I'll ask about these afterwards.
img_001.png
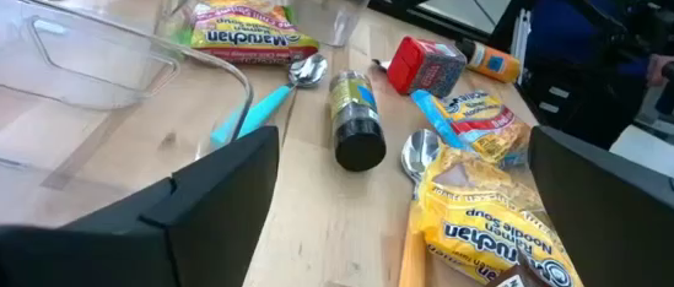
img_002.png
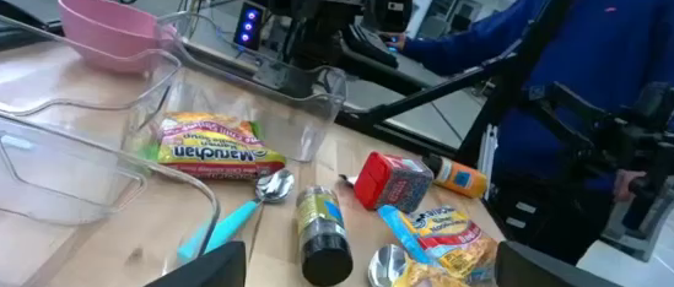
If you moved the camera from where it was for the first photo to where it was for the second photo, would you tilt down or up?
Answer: up
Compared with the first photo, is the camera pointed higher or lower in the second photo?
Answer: higher
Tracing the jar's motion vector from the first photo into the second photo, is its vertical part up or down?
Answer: down
